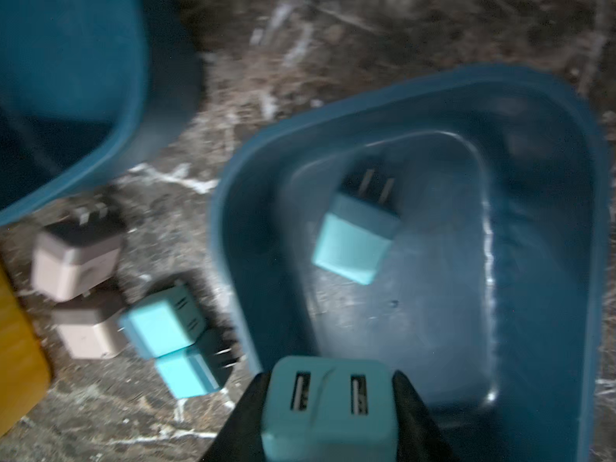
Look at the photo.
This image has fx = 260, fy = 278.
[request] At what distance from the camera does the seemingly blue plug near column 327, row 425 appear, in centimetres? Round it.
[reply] 7 cm
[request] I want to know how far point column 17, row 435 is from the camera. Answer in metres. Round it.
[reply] 0.31 m
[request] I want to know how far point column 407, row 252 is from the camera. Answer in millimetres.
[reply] 174 mm
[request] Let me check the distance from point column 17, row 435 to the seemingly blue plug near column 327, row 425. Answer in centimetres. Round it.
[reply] 44 cm
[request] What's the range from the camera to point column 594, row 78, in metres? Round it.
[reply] 0.13 m
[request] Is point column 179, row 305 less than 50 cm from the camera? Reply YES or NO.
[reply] YES
